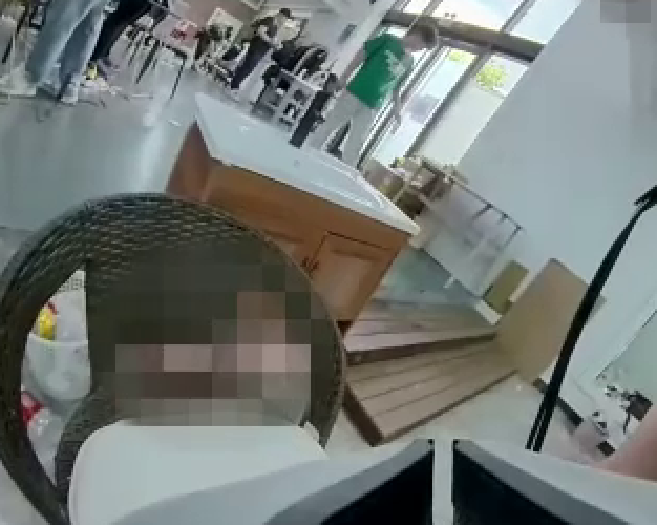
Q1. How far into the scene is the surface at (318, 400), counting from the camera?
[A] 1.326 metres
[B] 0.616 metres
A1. [B]

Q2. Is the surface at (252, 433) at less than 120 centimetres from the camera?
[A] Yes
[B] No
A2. [A]

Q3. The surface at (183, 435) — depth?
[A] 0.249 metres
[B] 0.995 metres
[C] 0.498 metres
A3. [C]

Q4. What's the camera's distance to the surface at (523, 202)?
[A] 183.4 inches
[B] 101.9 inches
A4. [B]

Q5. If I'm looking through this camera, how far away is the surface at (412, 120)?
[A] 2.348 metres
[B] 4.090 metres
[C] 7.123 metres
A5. [B]

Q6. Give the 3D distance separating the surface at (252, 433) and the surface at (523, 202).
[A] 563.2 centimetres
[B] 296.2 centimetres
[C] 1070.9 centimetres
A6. [B]

